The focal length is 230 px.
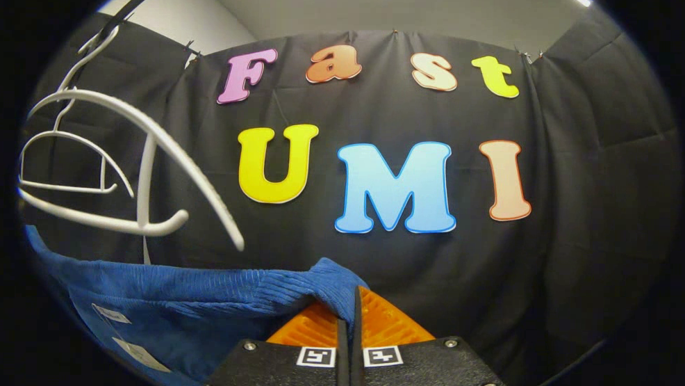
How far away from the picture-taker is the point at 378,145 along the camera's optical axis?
2.187 feet

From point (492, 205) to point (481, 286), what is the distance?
0.284 metres

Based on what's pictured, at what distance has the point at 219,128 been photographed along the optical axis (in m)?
0.768

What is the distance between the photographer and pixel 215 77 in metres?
0.830

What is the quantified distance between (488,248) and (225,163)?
3.065 ft

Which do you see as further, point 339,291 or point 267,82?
point 267,82

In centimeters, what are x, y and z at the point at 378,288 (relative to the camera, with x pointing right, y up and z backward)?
(9.8, -30.7, -56.9)

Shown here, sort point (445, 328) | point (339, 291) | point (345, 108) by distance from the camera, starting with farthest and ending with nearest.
point (345, 108)
point (445, 328)
point (339, 291)

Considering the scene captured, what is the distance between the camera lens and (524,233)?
1.705 feet

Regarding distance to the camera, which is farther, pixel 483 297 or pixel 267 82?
pixel 267 82

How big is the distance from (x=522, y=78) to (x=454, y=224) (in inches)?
31.44

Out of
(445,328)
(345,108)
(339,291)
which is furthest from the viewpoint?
(345,108)

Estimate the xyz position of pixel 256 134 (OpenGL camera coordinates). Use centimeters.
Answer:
(-31.4, 23.8, -74.4)

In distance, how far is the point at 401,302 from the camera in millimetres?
547

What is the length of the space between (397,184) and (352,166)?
147 millimetres

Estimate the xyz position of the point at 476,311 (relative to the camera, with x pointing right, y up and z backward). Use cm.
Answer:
(41.8, -43.0, -51.5)

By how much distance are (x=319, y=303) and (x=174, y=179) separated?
0.911 m

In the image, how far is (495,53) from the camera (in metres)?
0.646

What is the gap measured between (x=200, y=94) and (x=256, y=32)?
2017 millimetres

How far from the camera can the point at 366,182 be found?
64.3 centimetres

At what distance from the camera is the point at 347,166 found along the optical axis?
0.666 meters

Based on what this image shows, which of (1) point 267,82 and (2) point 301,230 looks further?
(1) point 267,82

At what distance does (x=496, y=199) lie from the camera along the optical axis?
551 mm
